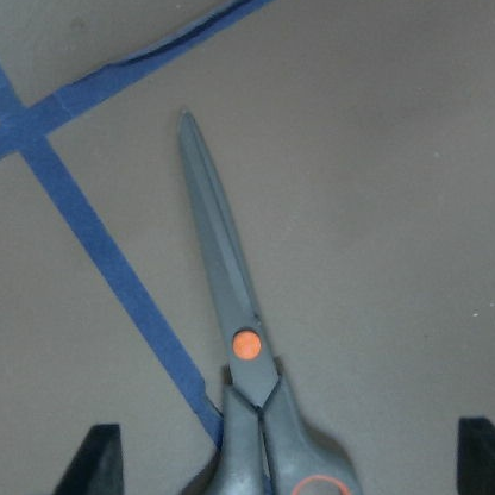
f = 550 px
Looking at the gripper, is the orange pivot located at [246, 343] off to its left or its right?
Left.
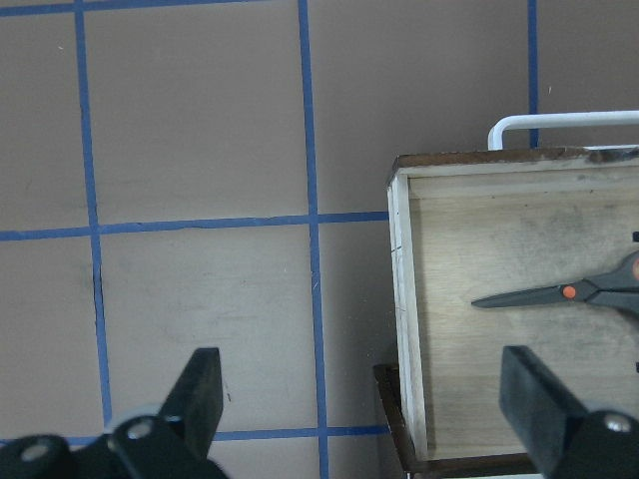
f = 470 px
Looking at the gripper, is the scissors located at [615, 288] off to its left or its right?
Right.
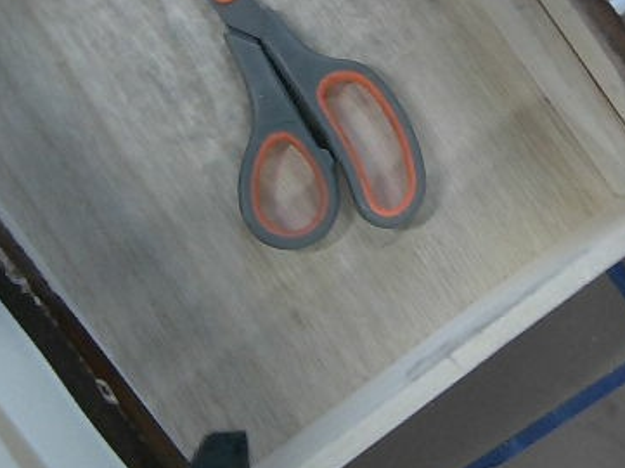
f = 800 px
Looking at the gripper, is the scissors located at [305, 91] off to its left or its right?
Left.
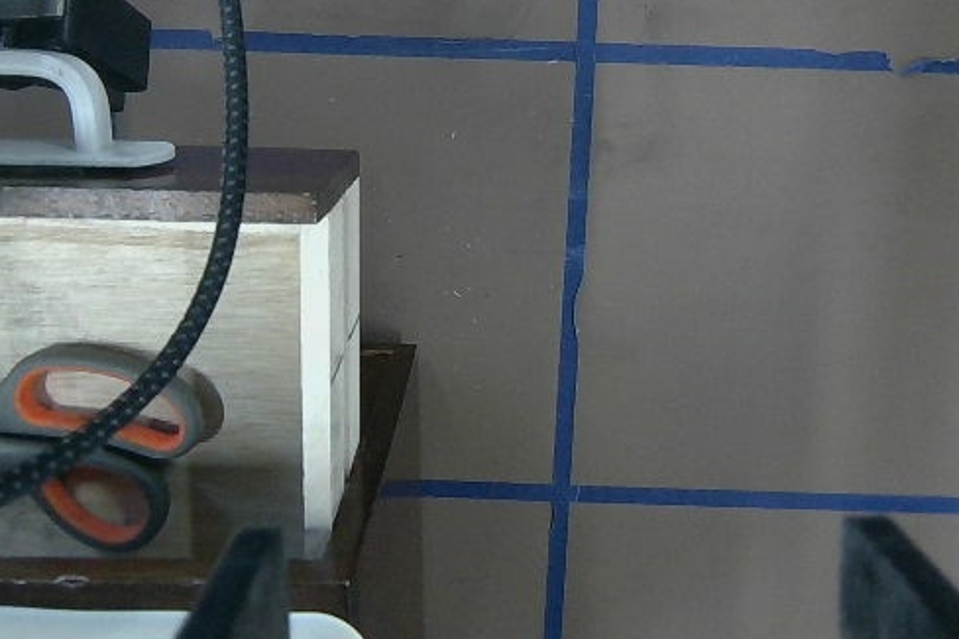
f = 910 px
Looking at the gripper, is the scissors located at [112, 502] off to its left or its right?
Left.
